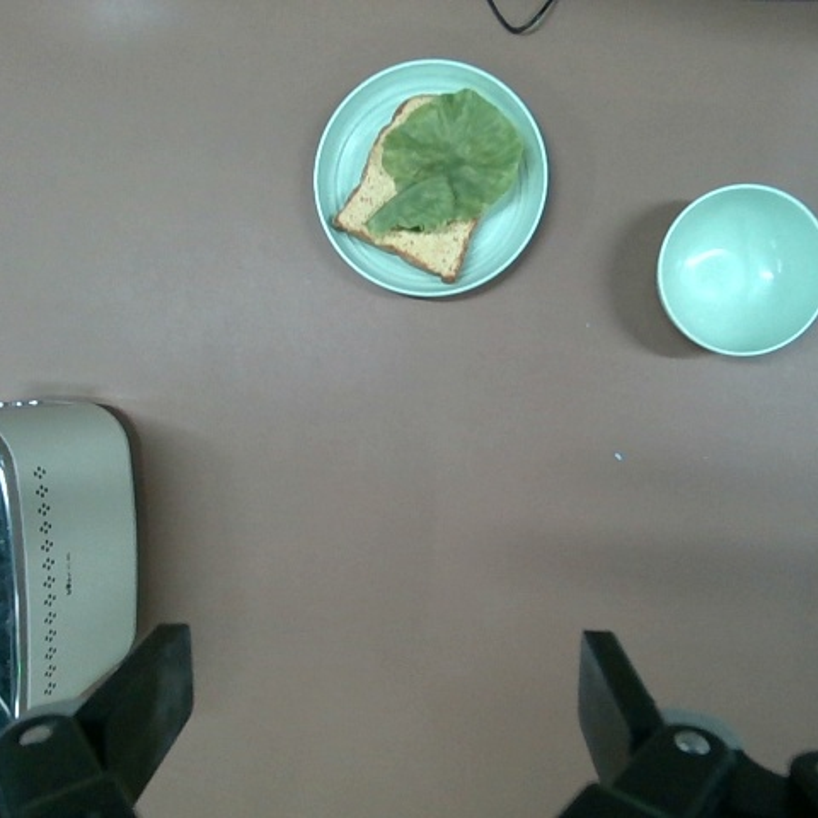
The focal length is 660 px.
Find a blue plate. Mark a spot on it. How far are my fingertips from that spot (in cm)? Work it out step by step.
Where the fingertips would meet: at (386, 665), depth ≈ 16.4 cm
Blue plate: at (508, 225), depth ≈ 56.5 cm
Forward = object depth - fingertip depth = 56.5 - 16.4 = 40.1 cm
Right of the fingertips ≈ 7.9 cm
Down from the fingertips ≈ -22.5 cm
Distance = √(forward² + right² + down²) = √(40.1² + 7.9² + (-22.5)²) = 46.7 cm
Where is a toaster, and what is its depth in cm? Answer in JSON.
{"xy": [7, 561], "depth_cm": 43.8}
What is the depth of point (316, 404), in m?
0.596
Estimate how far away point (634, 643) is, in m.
0.592
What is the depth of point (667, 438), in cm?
58.0
